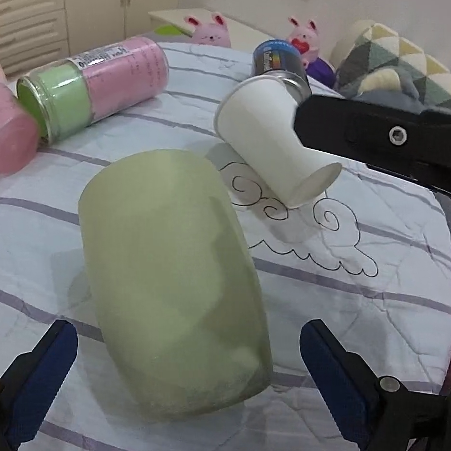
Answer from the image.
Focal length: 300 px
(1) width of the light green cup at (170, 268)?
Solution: about 7.0cm
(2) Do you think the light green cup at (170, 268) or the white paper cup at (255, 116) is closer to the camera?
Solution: the light green cup
